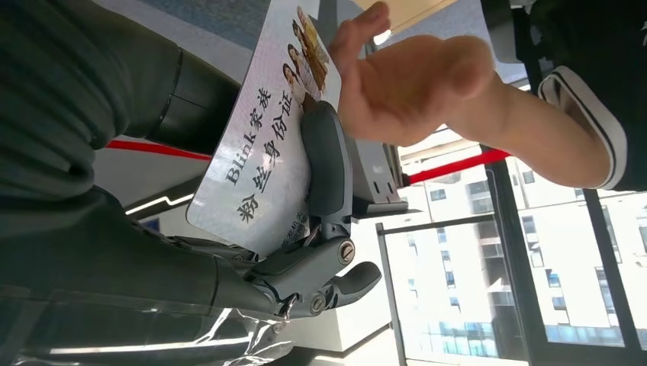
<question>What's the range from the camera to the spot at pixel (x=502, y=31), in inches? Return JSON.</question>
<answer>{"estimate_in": 31.2}</answer>
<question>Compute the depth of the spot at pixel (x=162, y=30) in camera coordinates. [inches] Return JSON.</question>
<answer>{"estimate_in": 61.1}</answer>
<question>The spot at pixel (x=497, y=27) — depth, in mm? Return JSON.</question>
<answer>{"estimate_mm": 778}</answer>
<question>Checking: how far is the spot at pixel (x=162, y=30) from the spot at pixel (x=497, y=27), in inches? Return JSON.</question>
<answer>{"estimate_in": 57.3}</answer>
